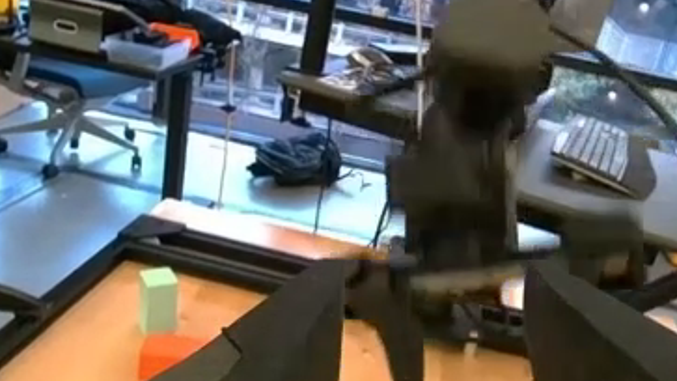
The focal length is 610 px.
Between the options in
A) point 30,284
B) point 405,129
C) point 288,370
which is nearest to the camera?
point 288,370

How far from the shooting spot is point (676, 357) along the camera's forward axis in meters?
0.066

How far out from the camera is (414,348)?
0.341m

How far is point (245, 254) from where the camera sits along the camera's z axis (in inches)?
30.01

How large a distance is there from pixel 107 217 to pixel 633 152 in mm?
2082

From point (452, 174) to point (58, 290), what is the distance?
0.485 metres

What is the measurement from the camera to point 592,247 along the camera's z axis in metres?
0.303

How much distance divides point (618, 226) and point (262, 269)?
50.1 centimetres

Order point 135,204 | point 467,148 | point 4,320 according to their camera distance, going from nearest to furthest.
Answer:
point 467,148
point 4,320
point 135,204

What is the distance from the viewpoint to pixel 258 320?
0.080 meters

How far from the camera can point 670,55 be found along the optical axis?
323.1 centimetres

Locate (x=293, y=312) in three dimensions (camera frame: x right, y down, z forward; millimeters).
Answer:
(-6, 16, 82)

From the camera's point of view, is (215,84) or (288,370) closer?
(288,370)

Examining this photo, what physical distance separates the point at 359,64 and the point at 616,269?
3.255ft

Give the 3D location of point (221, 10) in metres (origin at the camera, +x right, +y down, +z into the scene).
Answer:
(-0.659, -1.021, 3.454)

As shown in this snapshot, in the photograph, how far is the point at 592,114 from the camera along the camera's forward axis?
3.356m

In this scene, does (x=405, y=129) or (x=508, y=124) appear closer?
(x=508, y=124)

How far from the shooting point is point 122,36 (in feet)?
6.385

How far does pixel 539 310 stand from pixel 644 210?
3.442 feet

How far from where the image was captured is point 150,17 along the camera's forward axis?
2207 mm

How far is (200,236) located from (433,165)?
523mm

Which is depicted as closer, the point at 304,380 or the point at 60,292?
the point at 304,380

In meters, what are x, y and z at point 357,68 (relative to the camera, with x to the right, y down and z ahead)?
(0.040, -0.250, 1.233)
